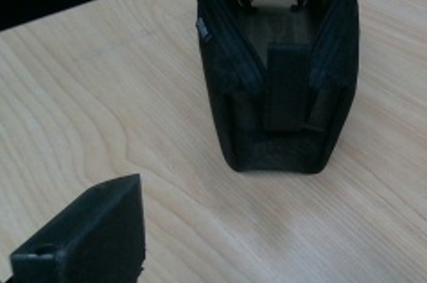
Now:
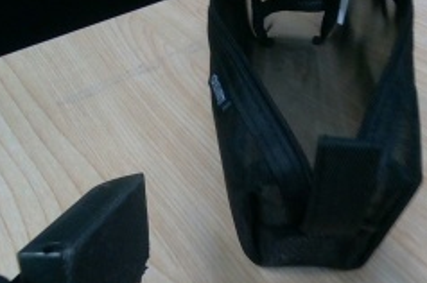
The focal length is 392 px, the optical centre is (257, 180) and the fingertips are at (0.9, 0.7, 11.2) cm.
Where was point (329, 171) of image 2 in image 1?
[276, 67]
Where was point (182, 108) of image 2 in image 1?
[178, 62]
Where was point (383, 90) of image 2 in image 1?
[327, 23]
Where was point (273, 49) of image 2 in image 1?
[256, 16]
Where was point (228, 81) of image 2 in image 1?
[210, 20]
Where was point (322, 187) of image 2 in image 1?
[272, 82]
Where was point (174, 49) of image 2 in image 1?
[171, 17]
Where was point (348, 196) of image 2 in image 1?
[294, 90]
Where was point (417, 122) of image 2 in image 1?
[354, 47]
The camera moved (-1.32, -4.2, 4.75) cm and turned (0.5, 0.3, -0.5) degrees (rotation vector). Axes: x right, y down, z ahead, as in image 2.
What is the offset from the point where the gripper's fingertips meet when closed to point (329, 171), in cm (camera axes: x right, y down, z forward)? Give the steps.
Same point in image 1: (276, 67)
Lens distortion: small
With the camera's turn undone = (276, 67) rotated by (-0.5, -0.3, 0.5) degrees = (275, 71)
Shift in y = 71 - 171 = -100 px
Pixels from centre = 71 - 180 = -109 px
Depth = (focal length × move down - pixels from centre × move ahead) / shift = (392 × (-4.2) - (-109) × 4.75) / (-100) = (-1646.4 - (-517.75)) / (-100) = -1128.65 / (-100) = 11.3 cm
Right of the camera = (x - centre x) × depth / focal length = (329 - 257) × 11.3 / 392 = 2.1 cm
Down from the camera = (y - centre y) × depth / focal length = (171 - 180) × 11.3 / 392 = -0.3 cm
From the fingertips = (right, down, depth) - fingertips = (2.1, -0.3, 11.3) - (0.9, 0.7, 11.2) = (1.2, -1.0, 0.1) cm
Between the fingers? yes
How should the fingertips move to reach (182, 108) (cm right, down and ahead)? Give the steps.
Same point in image 1: (178, 62)
Lens distortion: small
With the camera's turn undone = (178, 62) rotated by (-0.5, -0.3, 0.5) degrees = (177, 65)
Shift in y = 65 - 108 = -43 px
Pixels from centre = 65 - 180 = -115 px
Depth = (focal length × move down - pixels from centre × move ahead) / shift = (392 × (-4.2) - (-115) × 4.75) / (-43) = (-1646.4 - (-546.25)) / (-43) = -1100.15 / (-43) = 25.6 cm
Right of the camera = (x - centre x) × depth / focal length = (182 - 257) × 25.6 / 392 = -4.9 cm
Down from the camera = (y - centre y) × depth / focal length = (108 - 180) × 25.6 / 392 = -4.7 cm
From the fingertips = (right, down, depth) - fingertips = (-4.9, -4.7, 25.6) - (0.9, 0.7, 11.2) = (-5.8, -5.4, 14.4) cm
Between the fingers? no
